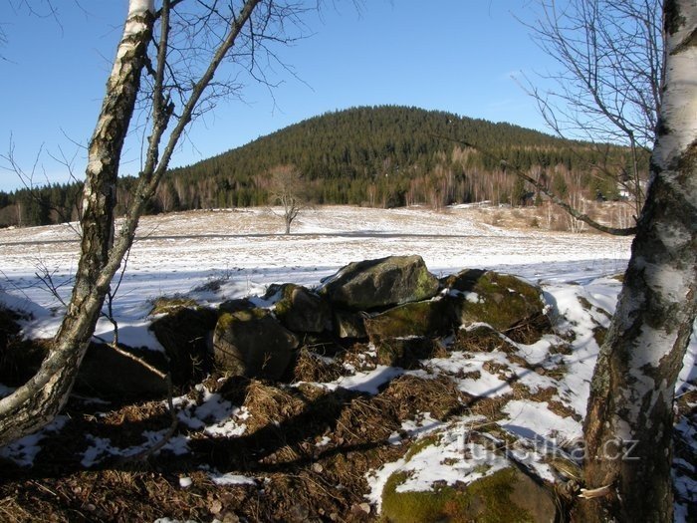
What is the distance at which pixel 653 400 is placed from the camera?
2498mm

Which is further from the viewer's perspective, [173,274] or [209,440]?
[173,274]

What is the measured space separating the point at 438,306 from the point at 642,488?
3030mm

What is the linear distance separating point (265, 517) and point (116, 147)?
257 centimetres

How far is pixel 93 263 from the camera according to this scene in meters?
2.71

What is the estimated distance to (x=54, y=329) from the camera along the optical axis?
3.78 m

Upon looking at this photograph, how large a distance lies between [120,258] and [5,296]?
2462mm

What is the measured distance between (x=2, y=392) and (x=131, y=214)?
2075 mm

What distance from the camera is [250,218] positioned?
167 ft

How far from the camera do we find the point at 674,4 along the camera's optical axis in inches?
94.5

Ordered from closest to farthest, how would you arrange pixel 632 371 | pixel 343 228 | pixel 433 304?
pixel 632 371
pixel 433 304
pixel 343 228

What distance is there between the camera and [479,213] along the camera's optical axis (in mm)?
64312

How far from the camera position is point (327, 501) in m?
3.12

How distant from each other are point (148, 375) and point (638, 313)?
3.65m

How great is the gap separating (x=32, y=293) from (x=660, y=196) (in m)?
8.44

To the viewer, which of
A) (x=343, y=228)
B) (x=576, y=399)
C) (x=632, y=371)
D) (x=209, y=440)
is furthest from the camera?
(x=343, y=228)

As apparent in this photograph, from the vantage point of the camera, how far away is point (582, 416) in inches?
162

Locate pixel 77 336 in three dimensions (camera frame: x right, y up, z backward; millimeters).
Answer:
(-1547, -426, -2518)

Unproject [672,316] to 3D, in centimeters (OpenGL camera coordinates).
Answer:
(175, -30, -239)

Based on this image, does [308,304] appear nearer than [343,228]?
Yes

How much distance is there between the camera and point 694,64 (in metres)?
2.31

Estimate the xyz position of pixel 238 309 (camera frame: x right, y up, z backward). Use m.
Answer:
(-1.14, -0.49, -4.56)

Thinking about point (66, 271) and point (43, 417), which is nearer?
point (43, 417)
